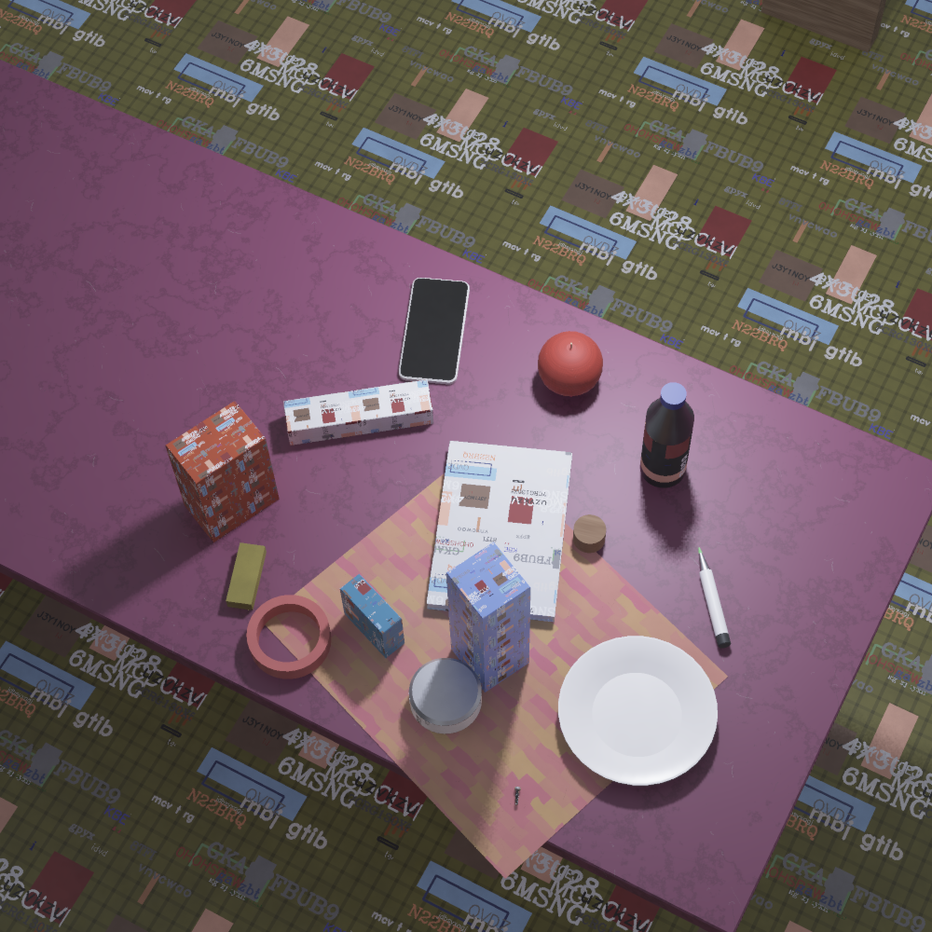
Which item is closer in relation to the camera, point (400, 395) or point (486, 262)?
point (400, 395)

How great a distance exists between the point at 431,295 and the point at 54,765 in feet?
3.277

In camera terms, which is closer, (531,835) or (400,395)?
(531,835)

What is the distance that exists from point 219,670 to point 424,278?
0.605 meters

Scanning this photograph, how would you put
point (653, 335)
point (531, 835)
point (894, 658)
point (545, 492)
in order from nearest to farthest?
point (531, 835) → point (545, 492) → point (894, 658) → point (653, 335)

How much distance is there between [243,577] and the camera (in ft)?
7.721

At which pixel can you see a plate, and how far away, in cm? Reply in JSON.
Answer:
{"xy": [637, 710], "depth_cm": 227.4}

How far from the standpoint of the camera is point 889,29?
3646 mm

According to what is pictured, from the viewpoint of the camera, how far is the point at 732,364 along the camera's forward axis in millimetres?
3300

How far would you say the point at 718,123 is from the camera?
11.640 feet

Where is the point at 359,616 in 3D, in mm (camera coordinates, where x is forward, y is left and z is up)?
(2289, 126, -178)

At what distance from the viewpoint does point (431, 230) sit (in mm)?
3446

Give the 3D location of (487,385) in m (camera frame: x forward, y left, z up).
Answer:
(2.496, -0.028, 0.104)

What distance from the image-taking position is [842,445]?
2.443m

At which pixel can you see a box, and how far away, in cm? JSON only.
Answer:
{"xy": [223, 471], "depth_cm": 227.8}

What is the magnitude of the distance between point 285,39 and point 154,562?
1580 mm

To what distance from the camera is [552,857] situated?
2.895 meters

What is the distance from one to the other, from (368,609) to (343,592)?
1.50 inches

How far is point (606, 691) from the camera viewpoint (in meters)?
2.286
